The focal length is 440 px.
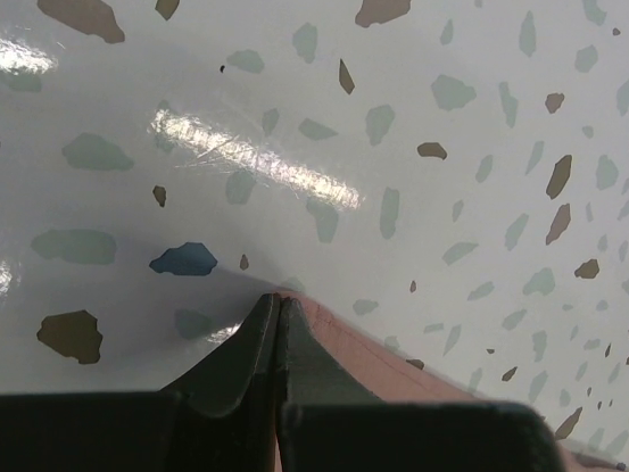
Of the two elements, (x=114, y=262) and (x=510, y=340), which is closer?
(x=114, y=262)

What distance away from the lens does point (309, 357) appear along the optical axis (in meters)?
0.092

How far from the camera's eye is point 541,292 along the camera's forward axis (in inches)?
8.51

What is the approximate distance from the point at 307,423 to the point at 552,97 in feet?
0.638

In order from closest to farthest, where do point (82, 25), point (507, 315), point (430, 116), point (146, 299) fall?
point (82, 25) < point (146, 299) < point (430, 116) < point (507, 315)

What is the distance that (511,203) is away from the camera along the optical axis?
0.624ft

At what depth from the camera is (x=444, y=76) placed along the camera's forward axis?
15.8cm

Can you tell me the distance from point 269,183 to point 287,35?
4.4 cm

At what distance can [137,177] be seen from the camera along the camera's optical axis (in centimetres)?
12.3

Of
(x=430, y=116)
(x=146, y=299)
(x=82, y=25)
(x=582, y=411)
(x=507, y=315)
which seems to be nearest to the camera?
(x=82, y=25)

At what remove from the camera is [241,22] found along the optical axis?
124 millimetres

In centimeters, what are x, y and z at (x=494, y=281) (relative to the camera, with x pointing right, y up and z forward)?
(8.0, -2.0, 19.9)

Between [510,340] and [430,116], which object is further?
[510,340]

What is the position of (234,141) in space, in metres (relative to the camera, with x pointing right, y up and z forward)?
(-0.024, 0.028, 0.132)

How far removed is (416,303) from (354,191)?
0.058 m

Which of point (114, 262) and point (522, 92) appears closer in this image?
point (114, 262)

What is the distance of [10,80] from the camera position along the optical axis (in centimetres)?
10.5

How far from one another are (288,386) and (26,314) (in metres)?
0.087

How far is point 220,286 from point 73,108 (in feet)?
0.217

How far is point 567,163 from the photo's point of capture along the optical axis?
199 millimetres

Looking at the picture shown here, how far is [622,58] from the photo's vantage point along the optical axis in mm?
196

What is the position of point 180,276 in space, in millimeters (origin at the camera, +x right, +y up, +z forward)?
(-42, -13, 136)

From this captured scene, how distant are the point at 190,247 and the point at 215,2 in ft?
0.230
